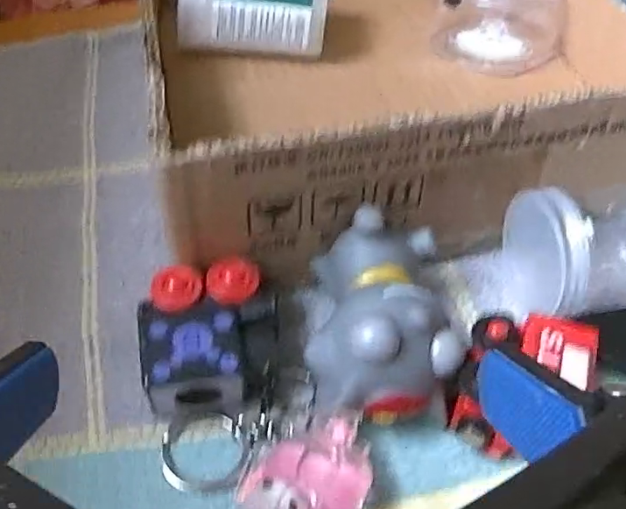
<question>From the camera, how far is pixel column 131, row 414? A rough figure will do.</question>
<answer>0.23m.</answer>
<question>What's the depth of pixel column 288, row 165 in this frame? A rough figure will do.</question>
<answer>0.22m.</answer>
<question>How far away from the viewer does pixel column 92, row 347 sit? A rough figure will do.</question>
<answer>0.25m.</answer>
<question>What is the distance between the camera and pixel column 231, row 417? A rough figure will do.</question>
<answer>0.23m.</answer>
